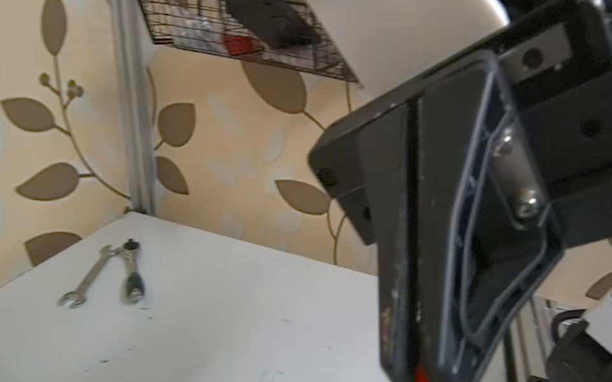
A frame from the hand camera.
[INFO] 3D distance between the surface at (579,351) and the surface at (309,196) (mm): 512
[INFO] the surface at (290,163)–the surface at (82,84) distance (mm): 349
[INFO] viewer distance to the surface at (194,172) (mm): 872
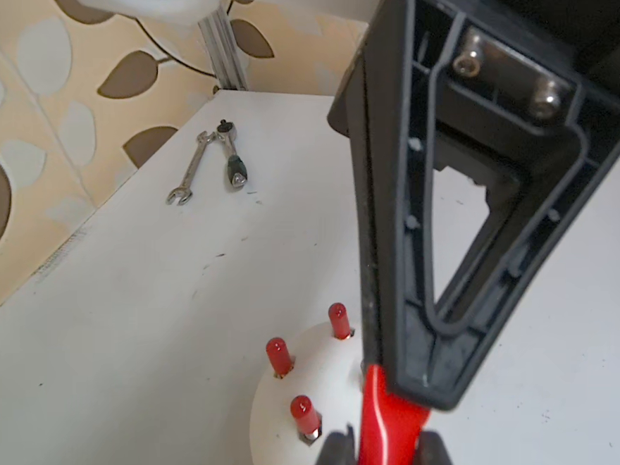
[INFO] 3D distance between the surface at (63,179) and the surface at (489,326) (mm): 647
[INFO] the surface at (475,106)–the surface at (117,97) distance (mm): 673
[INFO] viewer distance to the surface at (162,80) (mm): 754
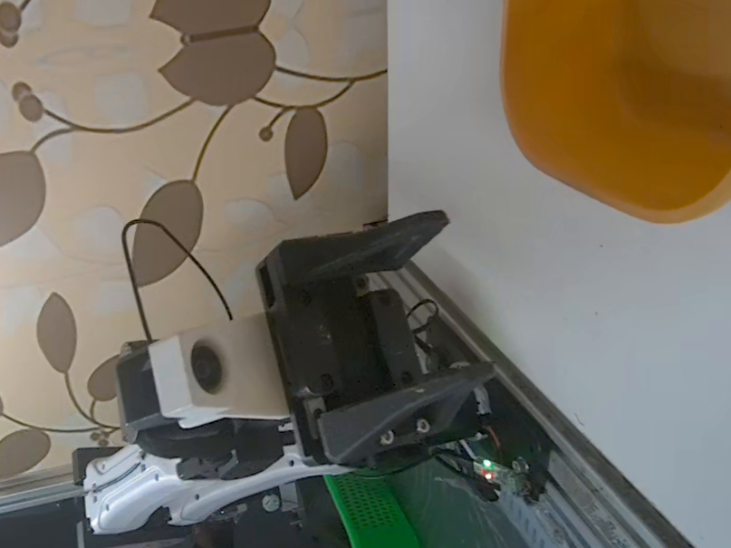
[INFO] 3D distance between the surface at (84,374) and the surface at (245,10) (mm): 494
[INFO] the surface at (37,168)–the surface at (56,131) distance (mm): 49
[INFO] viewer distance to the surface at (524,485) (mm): 544
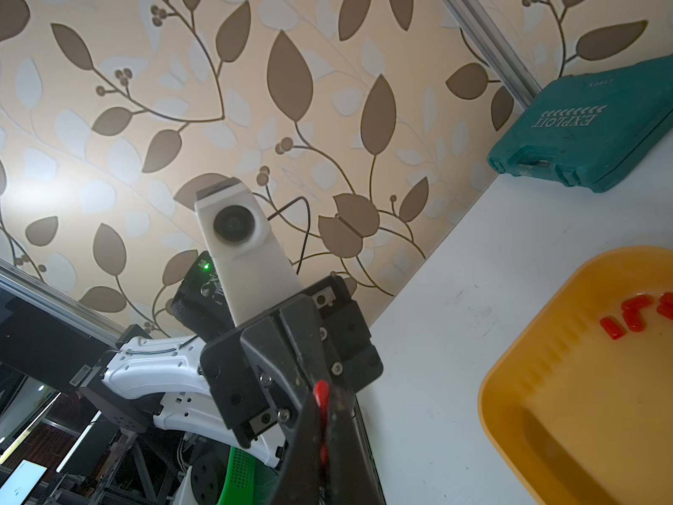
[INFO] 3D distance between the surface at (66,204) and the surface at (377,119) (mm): 707
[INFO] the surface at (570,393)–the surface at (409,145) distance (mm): 512
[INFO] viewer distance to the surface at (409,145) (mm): 666
